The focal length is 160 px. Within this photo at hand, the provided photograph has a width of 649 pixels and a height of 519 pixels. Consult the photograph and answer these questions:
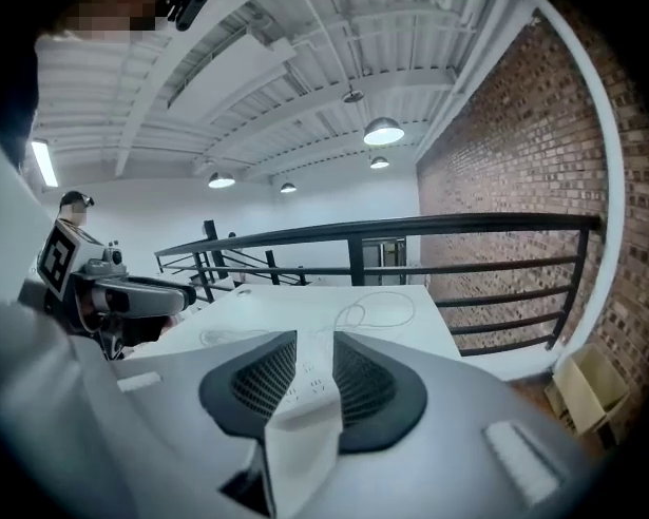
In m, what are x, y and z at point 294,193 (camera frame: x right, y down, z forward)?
(-1.203, -2.709, 6.126)

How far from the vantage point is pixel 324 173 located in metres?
5.560

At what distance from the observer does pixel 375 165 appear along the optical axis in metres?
3.854

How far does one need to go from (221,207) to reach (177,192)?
52.94 inches

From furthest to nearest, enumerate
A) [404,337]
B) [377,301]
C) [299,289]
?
[299,289] → [377,301] → [404,337]

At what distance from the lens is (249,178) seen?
472.9 centimetres

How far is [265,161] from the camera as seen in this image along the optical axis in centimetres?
427.6

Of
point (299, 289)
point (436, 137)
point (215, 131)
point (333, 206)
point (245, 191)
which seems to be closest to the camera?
point (299, 289)

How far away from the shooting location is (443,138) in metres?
2.187

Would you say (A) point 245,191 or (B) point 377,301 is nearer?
(B) point 377,301

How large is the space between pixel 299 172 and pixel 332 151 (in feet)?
5.817

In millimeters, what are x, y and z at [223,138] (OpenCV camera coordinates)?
(-2063, -2473, 2390)

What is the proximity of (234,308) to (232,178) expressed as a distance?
10.466ft

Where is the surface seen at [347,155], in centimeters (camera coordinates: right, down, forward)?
(87.7, -377.9, 511.5)

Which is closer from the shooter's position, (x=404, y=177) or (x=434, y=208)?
(x=434, y=208)

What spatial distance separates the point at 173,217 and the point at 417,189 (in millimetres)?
7286

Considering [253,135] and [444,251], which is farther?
[444,251]

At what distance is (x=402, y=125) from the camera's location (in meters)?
2.912

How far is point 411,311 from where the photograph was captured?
39.4cm

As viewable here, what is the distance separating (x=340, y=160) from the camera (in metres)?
5.248

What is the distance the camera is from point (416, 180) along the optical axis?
4.788m

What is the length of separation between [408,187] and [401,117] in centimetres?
269.2

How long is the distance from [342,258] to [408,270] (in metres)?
5.472
